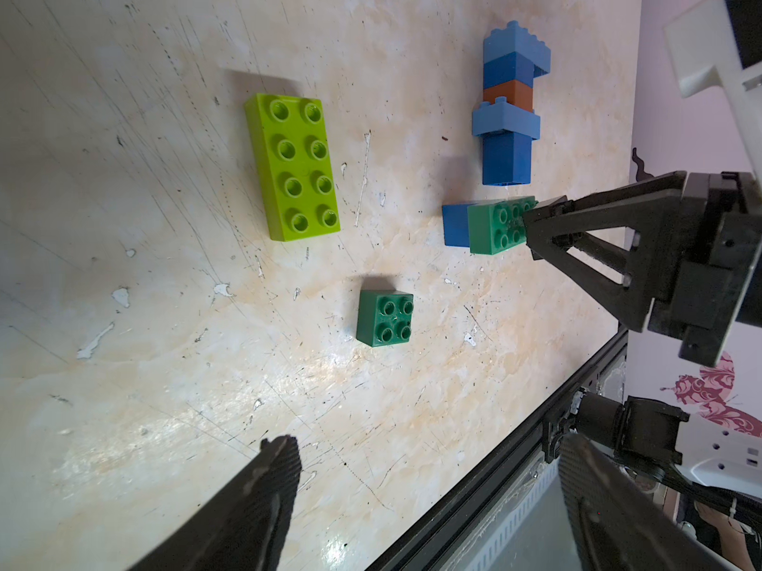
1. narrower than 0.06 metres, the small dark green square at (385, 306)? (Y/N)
Y
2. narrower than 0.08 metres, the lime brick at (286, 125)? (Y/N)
Y
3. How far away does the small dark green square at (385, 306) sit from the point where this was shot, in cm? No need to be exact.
20 centimetres
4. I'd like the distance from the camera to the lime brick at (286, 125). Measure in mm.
151 millimetres
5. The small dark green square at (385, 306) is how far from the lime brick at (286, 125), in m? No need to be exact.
0.11 metres
